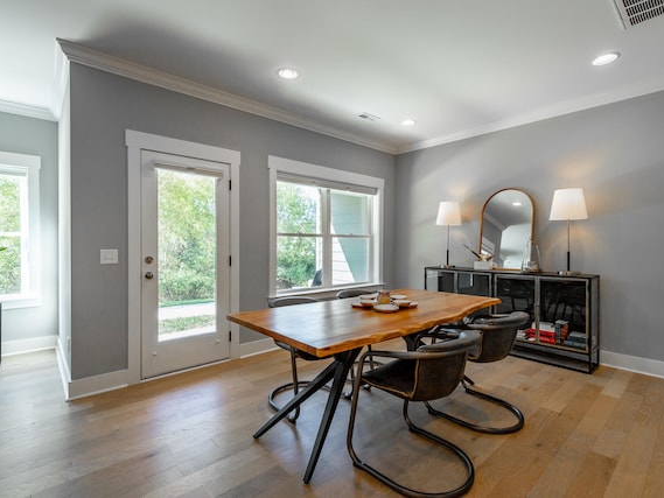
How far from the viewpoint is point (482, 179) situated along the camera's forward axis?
434cm

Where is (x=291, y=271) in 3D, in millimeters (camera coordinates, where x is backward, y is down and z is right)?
(-4096, 262, -483)

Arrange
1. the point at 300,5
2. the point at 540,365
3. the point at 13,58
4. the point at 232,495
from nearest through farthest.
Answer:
the point at 232,495 < the point at 300,5 < the point at 13,58 < the point at 540,365

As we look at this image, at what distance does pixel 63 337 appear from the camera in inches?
130

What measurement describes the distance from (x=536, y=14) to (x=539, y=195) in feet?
6.98

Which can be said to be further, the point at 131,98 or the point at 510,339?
the point at 131,98

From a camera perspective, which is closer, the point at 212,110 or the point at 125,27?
the point at 125,27

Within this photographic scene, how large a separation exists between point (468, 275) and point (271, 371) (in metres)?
2.53

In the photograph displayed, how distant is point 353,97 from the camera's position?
3.50 m

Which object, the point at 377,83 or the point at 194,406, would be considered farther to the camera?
the point at 377,83

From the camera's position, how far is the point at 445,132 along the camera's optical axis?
4.54m

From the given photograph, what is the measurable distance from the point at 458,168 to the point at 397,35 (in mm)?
2485

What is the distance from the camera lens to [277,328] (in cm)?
188

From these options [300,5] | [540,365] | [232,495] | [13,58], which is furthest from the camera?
[540,365]

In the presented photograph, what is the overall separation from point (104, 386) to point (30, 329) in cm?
178

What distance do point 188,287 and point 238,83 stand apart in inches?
76.6

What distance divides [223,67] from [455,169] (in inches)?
123

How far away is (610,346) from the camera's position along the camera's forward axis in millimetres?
3396

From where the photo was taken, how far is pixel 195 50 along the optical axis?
2.66 m

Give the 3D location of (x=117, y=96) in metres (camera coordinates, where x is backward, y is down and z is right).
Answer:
(-2.84, -1.25, -1.76)

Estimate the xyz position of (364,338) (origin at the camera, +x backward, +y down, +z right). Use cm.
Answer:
(-171, 44, 16)

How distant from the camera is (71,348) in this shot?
2.67m

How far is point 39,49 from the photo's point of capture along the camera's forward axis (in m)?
2.63
